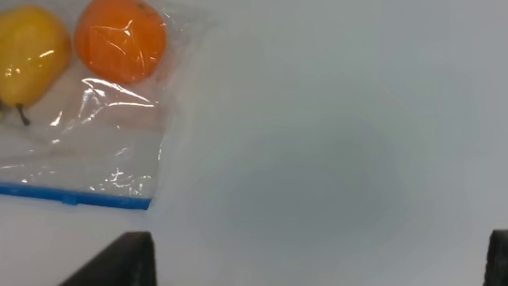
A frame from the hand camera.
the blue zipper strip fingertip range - 0.367 meters.
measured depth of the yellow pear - 0.483 meters.
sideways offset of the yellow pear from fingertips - Left: 0.215 meters.
